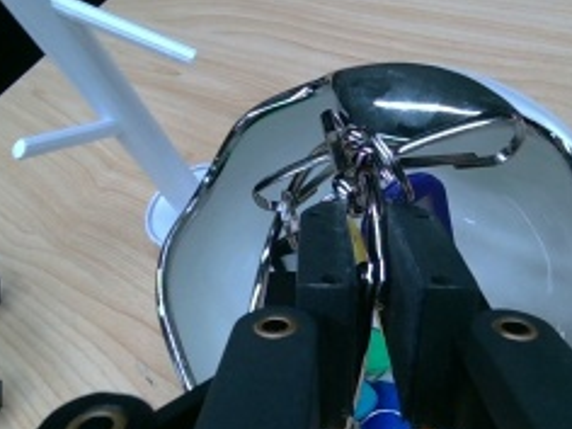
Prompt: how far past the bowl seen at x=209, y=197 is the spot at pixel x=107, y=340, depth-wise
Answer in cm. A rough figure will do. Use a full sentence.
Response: From the camera, the spot at pixel x=107, y=340 is more distant than the bowl seen at x=209, y=197 by 10 cm.

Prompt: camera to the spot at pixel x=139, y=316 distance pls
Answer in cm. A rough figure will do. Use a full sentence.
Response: From the look of it, the spot at pixel x=139, y=316 is 28 cm from the camera.

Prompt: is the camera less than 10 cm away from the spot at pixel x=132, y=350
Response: No.

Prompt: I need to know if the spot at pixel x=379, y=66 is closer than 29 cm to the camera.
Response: Yes.

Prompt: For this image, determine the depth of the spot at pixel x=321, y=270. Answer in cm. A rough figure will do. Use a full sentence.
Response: The z-distance from the camera to the spot at pixel x=321, y=270 is 8 cm.

